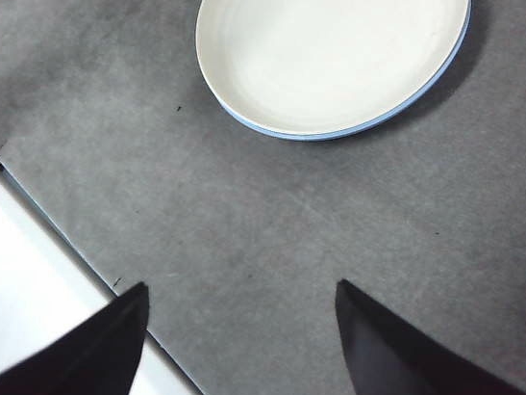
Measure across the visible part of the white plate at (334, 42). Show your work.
True span ≈ 19.6 cm
Edges: (196, 51), (458, 51)
Apparent span = 458 - 196 = 262 px
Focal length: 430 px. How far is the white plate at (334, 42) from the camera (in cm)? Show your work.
Depth = focal length × true span / apparent span = 430 × 19.6 / 262 = 32.2 cm
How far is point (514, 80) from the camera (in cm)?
28.8
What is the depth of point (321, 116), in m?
0.320
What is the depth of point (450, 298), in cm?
26.0
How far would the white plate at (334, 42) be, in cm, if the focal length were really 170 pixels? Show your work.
Depth = focal length × true span / apparent span = 170 × 19.6 / 262 = 12.7 cm
